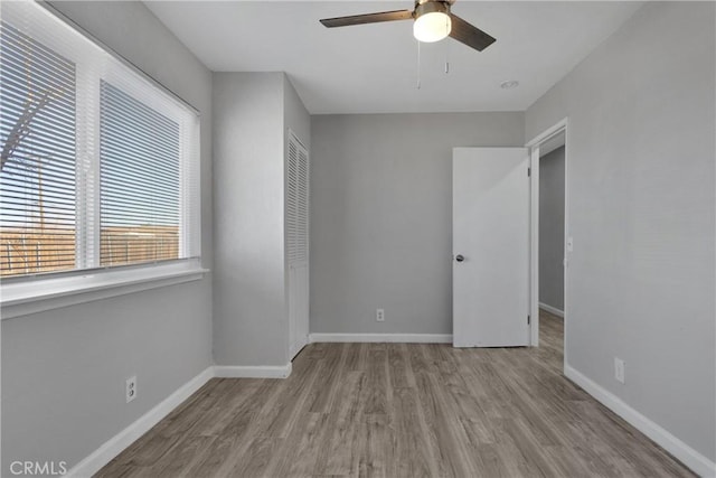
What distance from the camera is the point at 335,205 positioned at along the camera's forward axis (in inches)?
157

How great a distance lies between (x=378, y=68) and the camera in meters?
2.88

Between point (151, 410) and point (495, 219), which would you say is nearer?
point (151, 410)

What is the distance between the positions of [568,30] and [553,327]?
3.49 metres

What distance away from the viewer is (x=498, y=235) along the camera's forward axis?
12.3ft

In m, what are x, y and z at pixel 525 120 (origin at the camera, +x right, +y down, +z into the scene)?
(1.75, -1.24, 3.86)

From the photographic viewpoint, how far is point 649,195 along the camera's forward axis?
2.06 m

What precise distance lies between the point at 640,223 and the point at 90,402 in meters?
3.03

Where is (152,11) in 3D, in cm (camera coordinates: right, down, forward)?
(-120, -133, 215)

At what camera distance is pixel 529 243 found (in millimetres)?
3746

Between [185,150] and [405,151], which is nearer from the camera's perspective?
[185,150]

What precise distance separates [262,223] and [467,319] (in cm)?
224

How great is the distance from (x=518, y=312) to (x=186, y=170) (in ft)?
10.8

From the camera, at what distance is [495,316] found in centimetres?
375

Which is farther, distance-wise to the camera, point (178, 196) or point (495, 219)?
point (495, 219)

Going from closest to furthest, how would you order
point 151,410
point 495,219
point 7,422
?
point 7,422
point 151,410
point 495,219

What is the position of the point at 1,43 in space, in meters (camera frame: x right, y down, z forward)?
(-1.29, -0.71, 1.33)

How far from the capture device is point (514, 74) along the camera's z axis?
298 cm

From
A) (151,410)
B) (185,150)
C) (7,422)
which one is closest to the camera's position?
(7,422)

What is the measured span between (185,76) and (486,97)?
260 cm

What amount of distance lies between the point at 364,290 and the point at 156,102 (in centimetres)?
257

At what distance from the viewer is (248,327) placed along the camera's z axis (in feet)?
9.72

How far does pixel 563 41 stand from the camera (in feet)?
8.11
